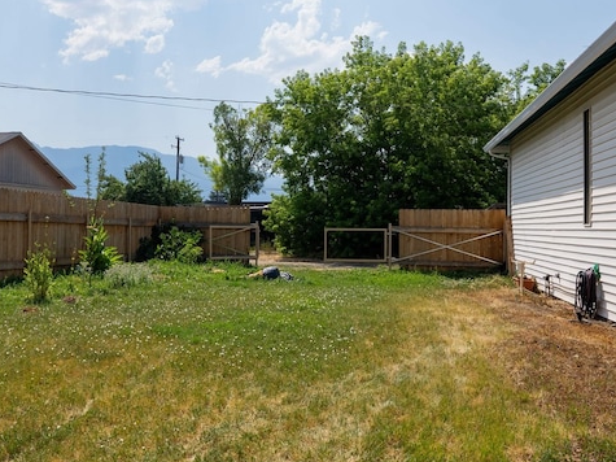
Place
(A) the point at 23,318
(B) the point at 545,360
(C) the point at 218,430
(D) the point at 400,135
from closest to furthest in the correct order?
(C) the point at 218,430
(B) the point at 545,360
(A) the point at 23,318
(D) the point at 400,135

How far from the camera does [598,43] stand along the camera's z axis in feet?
21.6

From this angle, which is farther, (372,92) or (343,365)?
(372,92)

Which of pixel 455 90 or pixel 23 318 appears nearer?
pixel 23 318

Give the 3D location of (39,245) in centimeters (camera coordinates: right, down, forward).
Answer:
(-538, 30, 1040)

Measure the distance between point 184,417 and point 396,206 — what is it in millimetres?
17462

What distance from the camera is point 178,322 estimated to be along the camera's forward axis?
6480 millimetres

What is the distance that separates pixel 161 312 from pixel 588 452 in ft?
17.6

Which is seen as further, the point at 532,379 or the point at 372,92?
the point at 372,92

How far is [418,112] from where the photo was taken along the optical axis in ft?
67.3

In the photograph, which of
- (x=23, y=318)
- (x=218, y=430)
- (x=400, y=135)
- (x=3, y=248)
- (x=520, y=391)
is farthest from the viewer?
(x=400, y=135)

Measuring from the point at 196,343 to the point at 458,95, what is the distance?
18.6m

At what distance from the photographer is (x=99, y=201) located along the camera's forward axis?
1277 centimetres

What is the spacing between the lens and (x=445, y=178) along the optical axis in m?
20.4

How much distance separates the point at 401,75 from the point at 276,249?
8942 millimetres

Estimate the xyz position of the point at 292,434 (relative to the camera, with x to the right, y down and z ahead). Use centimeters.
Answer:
(-10, 128, 340)

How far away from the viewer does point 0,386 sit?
4.02 meters

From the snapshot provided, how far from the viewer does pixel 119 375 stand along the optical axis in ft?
14.5

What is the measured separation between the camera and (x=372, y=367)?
488 centimetres

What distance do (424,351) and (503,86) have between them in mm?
20644

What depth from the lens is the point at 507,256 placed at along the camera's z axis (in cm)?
1433

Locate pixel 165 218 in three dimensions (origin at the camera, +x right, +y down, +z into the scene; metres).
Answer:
(-4.38, -0.38, 16.20)

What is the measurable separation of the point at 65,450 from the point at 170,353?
206 centimetres
